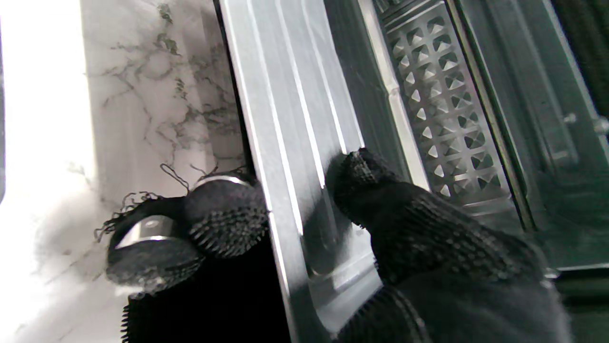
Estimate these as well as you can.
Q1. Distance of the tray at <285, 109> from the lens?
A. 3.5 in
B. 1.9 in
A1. A

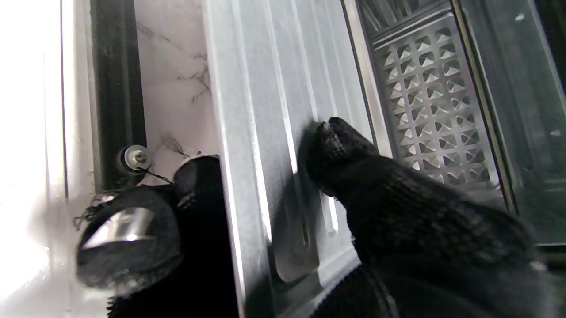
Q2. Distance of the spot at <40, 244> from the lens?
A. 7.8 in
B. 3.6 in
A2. B

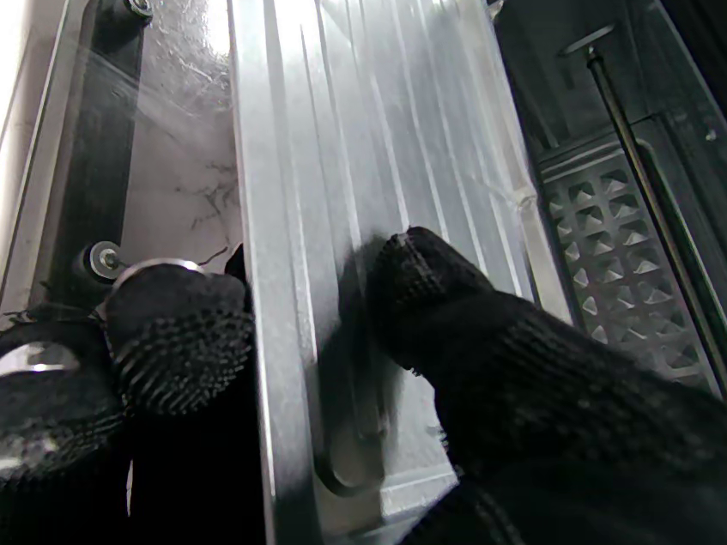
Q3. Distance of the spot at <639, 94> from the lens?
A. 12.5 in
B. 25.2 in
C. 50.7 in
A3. A

